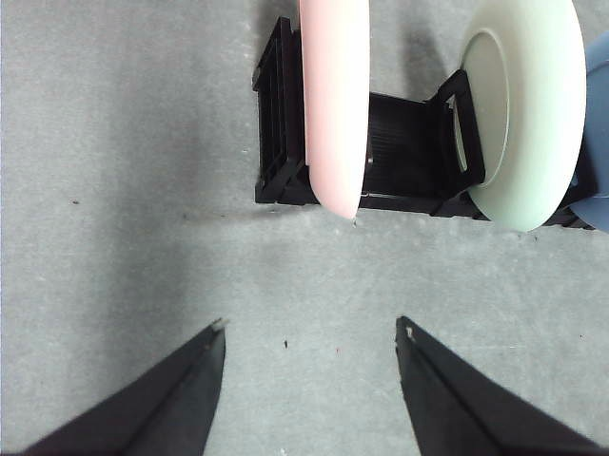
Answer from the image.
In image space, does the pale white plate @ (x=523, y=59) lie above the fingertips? yes
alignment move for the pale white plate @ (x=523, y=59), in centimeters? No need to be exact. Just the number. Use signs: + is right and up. [13, 8]
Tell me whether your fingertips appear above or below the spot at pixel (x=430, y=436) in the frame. above
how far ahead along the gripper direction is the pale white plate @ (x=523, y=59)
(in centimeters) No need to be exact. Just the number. 18
